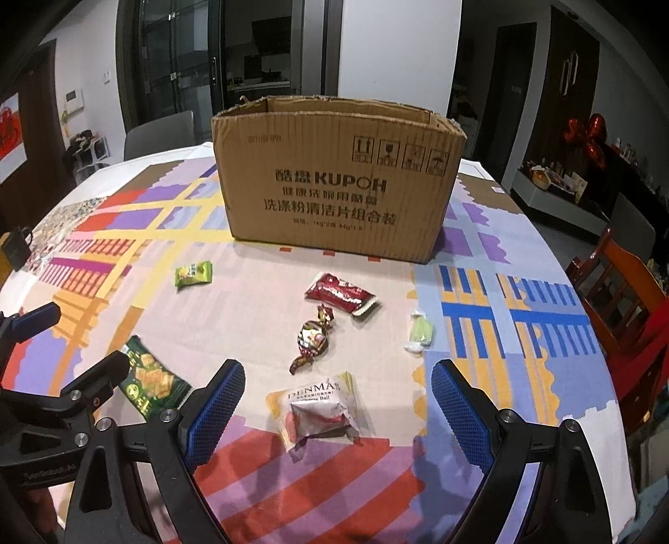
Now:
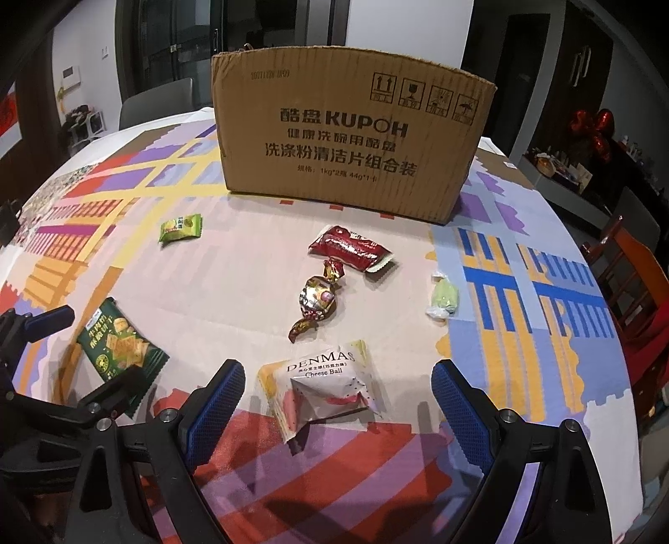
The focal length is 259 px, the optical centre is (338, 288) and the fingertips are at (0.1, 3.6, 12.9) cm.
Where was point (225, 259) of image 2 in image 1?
[234, 303]
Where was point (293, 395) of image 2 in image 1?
[292, 416]
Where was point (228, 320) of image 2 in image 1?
[239, 356]
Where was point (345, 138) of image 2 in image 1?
[332, 195]
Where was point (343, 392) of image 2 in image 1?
[331, 413]
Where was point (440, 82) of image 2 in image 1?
[414, 139]
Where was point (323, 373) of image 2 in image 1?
[315, 400]
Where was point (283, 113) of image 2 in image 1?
[277, 173]
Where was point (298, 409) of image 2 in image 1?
[297, 426]
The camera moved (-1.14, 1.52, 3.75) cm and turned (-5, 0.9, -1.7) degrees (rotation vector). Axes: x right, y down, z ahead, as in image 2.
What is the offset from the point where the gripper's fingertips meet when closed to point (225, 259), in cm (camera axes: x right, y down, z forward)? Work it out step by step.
In image 1: (234, 303)
Lens distortion: too large to triangulate
Estimated depth ≈ 19.5 cm
Right of the camera ≈ -9.2 cm
Down from the camera ≈ -2.3 cm
From the fingertips = (right, down, depth) − fingertips = (-9.2, -2.3, 19.5) − (0.1, 3.6, 12.9) = (-9.3, -5.9, 6.6) cm
Between the fingers? no
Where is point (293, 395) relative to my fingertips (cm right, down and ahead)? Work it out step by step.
In image 1: (292, 416)
Lens distortion: too large to triangulate
Estimated depth ≈ 11.0 cm
Right of the camera ≈ -2.1 cm
Down from the camera ≈ 4.9 cm
From the fingertips = (right, down, depth) − fingertips = (-2.1, 4.9, 11.0) − (0.1, 3.6, 12.9) = (-2.2, 1.3, -1.9) cm
Between the fingers? maybe
